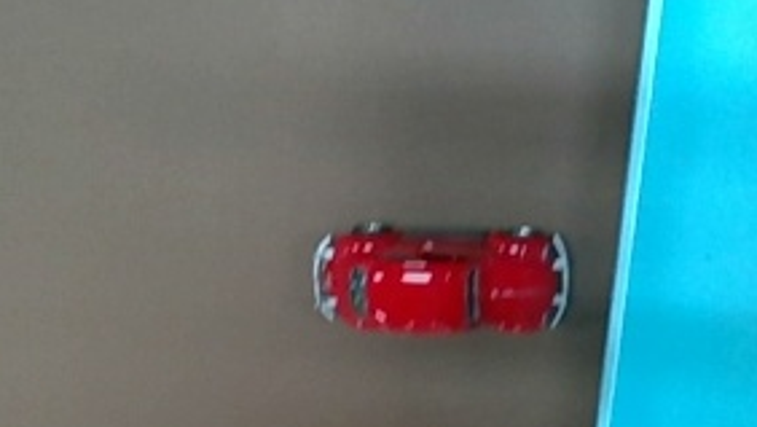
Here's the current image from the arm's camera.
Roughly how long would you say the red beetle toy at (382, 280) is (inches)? Approx. 4.4 inches
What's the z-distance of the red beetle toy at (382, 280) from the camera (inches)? Approx. 17.6 inches
